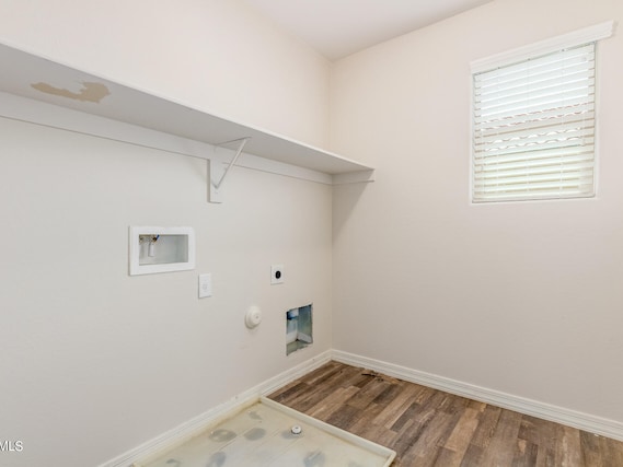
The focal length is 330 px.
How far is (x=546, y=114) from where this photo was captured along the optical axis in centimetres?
207

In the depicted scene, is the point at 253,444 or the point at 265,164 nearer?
the point at 253,444

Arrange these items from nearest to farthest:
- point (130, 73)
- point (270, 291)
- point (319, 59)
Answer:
1. point (130, 73)
2. point (270, 291)
3. point (319, 59)

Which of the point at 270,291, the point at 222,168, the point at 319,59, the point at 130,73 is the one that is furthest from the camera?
the point at 319,59

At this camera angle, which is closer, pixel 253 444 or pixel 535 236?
pixel 253 444

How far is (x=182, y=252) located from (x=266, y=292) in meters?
0.70

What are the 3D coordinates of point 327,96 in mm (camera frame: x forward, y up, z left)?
(2976, 1215, -140)

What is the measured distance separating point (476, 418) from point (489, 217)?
1237 mm

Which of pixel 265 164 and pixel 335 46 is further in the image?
pixel 335 46

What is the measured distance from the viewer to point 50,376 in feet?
4.27

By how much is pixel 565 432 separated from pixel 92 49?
310cm

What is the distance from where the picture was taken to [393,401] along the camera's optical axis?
2.21 m

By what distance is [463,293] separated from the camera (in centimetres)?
233

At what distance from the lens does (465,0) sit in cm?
221

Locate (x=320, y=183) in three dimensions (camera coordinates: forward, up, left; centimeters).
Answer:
(279, 42, -7)

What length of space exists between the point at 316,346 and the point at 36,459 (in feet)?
6.22

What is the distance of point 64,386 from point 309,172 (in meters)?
2.00

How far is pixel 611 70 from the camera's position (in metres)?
1.89

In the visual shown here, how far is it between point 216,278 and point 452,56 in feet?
7.16

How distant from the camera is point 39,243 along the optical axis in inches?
50.0

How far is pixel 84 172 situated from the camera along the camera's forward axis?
1.40 m

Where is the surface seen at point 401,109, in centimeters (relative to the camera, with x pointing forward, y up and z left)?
(258, 94, -68)

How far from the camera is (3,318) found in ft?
3.89
